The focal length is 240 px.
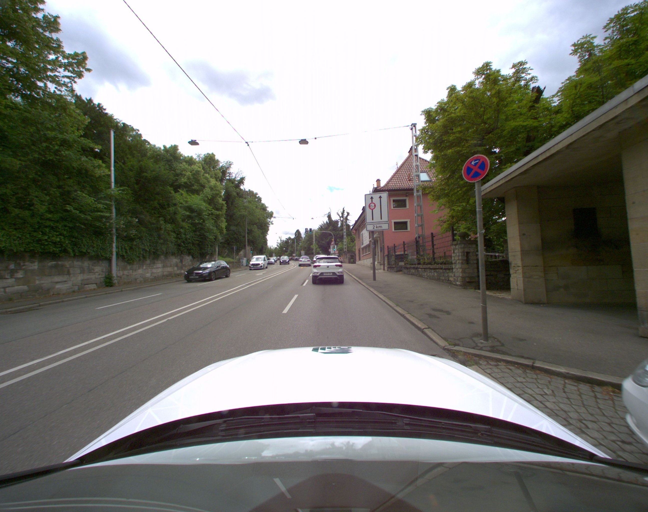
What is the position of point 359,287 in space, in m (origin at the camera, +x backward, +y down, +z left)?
(-11.35, 1.51, -1.43)

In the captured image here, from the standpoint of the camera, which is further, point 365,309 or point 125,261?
point 125,261

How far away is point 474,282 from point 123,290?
16446mm

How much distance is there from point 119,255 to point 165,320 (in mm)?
11599

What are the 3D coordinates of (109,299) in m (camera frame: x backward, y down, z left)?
(-9.89, 1.80, 8.93)

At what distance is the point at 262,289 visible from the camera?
11532 millimetres

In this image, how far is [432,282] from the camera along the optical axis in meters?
10.6

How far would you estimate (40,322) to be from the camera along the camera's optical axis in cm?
629

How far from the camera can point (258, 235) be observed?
47006 millimetres

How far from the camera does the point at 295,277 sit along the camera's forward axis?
17.3 metres

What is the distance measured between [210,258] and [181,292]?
50.6ft

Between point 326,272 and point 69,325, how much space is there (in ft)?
29.9

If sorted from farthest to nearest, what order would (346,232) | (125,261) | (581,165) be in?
(346,232), (125,261), (581,165)

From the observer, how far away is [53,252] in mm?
10595

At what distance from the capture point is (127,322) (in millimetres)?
5863

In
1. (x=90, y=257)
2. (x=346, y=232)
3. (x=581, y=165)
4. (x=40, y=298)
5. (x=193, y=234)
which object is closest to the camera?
(x=581, y=165)

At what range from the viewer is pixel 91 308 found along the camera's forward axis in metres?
7.99

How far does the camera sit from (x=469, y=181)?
404 cm

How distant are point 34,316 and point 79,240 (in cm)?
629

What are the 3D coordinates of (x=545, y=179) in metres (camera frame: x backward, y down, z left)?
(-5.85, -1.79, -5.24)

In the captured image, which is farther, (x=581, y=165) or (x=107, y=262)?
(x=107, y=262)

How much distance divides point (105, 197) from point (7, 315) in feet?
25.0

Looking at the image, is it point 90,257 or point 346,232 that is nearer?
point 90,257
